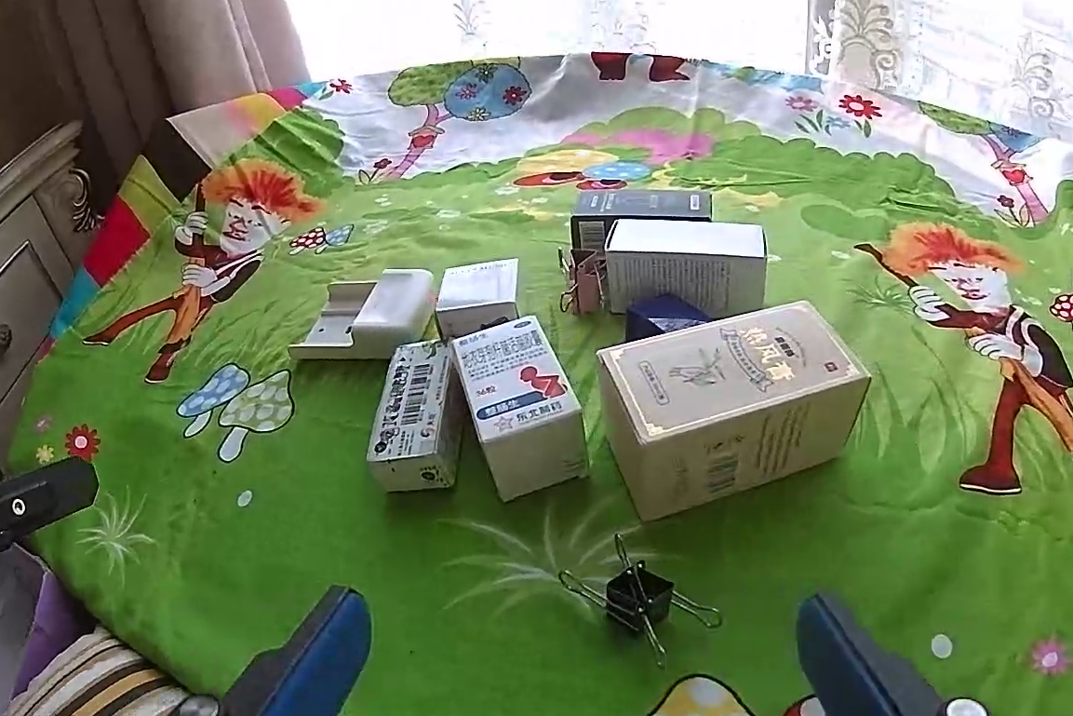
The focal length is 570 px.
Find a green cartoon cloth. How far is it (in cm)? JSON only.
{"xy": [484, 691], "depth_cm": 18.6}
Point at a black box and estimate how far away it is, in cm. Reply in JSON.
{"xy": [639, 211], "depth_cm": 31.4}
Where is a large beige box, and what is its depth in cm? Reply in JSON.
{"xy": [730, 407], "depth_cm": 19.4}
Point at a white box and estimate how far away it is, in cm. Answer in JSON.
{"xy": [686, 267], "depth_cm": 28.1}
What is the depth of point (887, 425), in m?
0.246
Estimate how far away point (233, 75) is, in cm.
42.9
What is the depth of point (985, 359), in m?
0.268
